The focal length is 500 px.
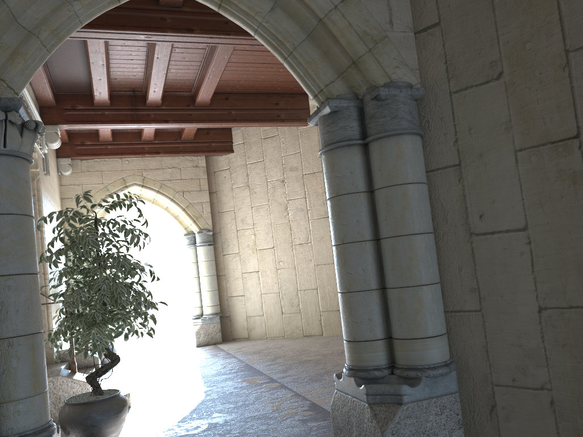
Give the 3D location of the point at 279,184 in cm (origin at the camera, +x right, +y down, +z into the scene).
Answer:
(-18, -87, 760)

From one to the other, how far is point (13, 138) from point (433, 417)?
6.82 feet

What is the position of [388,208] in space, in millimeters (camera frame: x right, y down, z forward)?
(444, -153, 2307)

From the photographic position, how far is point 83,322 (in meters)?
3.08

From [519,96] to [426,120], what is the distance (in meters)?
0.44

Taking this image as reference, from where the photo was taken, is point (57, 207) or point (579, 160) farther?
point (57, 207)

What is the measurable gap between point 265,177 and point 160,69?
9.36ft

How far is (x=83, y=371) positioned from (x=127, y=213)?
4.69m

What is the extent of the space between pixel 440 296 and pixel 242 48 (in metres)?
3.91

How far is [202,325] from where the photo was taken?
7.65m

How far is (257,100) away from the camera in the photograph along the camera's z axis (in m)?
6.58

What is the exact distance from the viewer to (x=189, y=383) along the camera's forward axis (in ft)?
15.9

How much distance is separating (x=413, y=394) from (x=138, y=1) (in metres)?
3.52

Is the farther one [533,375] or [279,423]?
[279,423]

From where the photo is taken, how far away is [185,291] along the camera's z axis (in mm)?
9482

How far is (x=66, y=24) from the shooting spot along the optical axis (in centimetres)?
210

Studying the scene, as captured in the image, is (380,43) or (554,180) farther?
(380,43)

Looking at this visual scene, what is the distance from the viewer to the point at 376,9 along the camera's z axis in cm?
235

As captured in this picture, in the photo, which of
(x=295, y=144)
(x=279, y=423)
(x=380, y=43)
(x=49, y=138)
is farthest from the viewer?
(x=295, y=144)

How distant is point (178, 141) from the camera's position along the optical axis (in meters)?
7.69

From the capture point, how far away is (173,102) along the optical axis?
6.23m

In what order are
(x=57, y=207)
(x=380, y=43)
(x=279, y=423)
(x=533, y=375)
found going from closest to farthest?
(x=533, y=375) < (x=380, y=43) < (x=279, y=423) < (x=57, y=207)

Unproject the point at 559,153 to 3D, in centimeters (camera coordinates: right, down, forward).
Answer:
(109, -36, 206)
